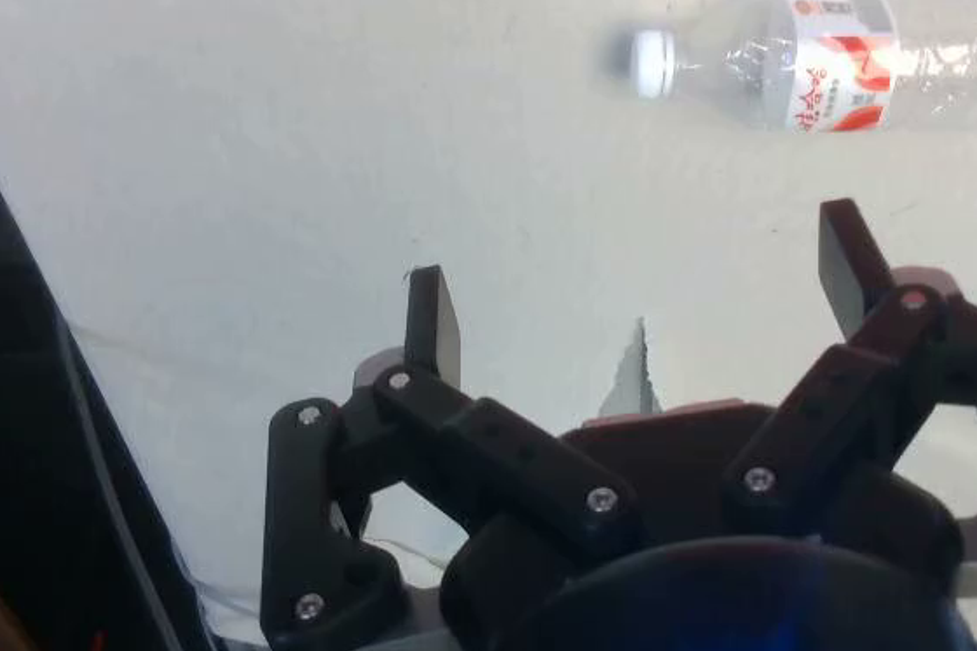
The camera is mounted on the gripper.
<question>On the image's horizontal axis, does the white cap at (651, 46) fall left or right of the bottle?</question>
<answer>Left</answer>
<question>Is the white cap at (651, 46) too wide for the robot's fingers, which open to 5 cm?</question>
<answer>No</answer>
